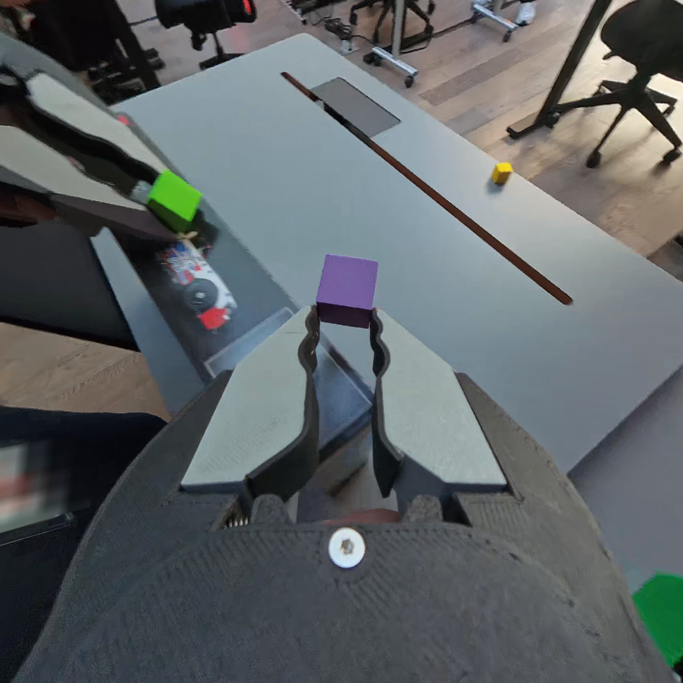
depth reading for the spot at pixel (418, 322) (meters): 0.471
the spot at pixel (303, 335) depth value (meters): 0.111
the spot at pixel (467, 24)/the spot at pixel (631, 91) closer to camera: spot at pixel (631, 91)
depth diff the spot at pixel (509, 148) - the spot at pixel (424, 287) (meters): 1.220
the spot at pixel (67, 552) z-depth (meters): 0.235
Euclidean the spot at pixel (67, 552)–the spot at pixel (509, 148) (meters): 2.281
